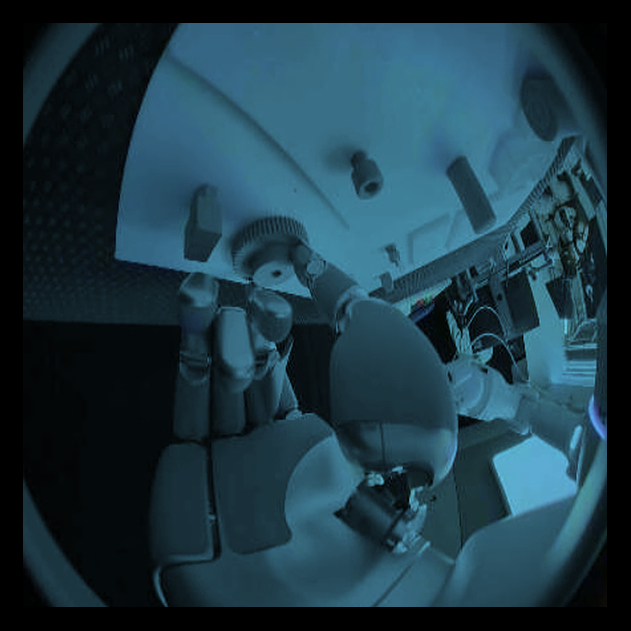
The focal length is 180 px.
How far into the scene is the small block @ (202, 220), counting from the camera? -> 0.062m.
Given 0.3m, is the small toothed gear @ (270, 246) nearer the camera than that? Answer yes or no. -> Yes.
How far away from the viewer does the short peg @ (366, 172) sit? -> 0.063m.
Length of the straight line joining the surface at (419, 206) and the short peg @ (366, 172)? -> 0.090m.
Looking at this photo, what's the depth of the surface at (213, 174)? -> 0.066m.
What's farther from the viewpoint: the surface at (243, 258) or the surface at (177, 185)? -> The surface at (243, 258).
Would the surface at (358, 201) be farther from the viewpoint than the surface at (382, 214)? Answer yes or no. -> No.
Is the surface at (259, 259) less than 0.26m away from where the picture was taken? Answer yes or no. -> Yes.
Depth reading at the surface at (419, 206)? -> 0.122m.
